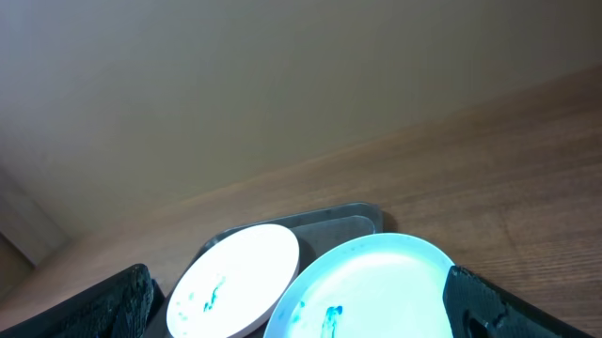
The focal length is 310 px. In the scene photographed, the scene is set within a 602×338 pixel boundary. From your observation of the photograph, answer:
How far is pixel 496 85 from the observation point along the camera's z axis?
0.521m

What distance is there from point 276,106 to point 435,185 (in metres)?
0.339

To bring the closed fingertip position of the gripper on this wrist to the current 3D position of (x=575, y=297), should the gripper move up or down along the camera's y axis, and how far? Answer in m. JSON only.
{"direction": "down", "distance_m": 0.061}

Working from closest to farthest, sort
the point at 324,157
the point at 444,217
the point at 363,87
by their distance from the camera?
the point at 444,217
the point at 363,87
the point at 324,157

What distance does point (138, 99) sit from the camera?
65.6cm

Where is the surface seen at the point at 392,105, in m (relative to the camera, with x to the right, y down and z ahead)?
(0.176, -0.116, 0.568)

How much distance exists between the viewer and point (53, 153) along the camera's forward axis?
777mm

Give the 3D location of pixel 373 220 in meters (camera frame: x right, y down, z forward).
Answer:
(0.096, 0.067, 0.388)

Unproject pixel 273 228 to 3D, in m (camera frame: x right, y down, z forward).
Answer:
(-0.035, 0.086, 0.433)

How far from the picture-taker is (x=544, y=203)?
1.002 feet

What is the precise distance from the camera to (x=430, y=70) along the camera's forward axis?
20.73 inches

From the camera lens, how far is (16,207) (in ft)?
2.810

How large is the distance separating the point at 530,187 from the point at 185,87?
595 mm

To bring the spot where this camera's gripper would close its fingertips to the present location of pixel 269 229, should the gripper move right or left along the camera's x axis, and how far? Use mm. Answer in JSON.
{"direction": "left", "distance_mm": 41}

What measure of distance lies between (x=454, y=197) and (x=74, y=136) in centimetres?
83.0

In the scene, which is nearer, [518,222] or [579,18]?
[518,222]

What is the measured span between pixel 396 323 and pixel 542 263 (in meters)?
0.133

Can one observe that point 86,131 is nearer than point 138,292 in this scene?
No

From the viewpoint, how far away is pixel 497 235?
29.7 cm

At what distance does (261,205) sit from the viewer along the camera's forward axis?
568mm

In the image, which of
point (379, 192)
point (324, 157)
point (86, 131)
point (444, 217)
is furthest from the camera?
point (86, 131)

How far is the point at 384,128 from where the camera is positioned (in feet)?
1.946

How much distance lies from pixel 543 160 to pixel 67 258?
101.0 cm

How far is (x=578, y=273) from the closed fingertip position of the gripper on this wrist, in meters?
0.264

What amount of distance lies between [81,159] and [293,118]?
22.34 inches

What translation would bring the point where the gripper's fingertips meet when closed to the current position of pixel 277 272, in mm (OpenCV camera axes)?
(-26, 93, 277)

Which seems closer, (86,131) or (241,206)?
(241,206)
